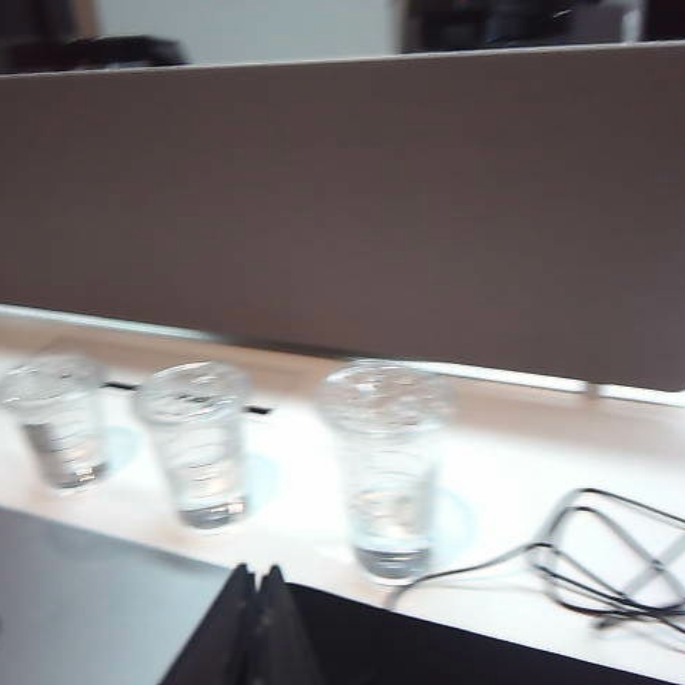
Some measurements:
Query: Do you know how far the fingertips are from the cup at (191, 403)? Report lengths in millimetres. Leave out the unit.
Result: 423
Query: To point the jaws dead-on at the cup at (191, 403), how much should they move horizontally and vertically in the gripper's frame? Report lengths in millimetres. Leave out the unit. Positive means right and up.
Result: -100, -226
